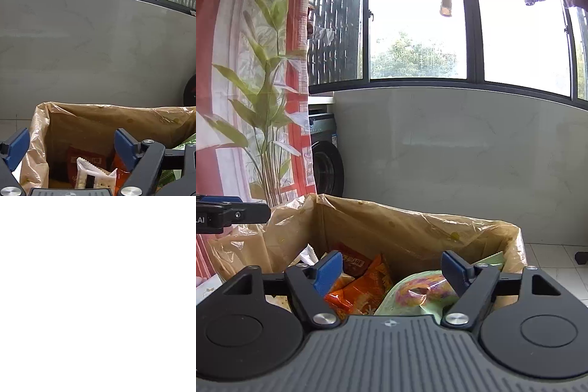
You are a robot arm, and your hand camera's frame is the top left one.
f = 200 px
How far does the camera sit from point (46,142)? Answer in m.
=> 0.296m
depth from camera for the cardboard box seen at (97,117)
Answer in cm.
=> 31.6cm
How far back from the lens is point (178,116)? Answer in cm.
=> 34.5cm
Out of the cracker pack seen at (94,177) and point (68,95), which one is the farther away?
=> Point (68,95)
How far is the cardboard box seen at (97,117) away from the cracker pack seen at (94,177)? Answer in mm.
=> 102mm
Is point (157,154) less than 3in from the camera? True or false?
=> False
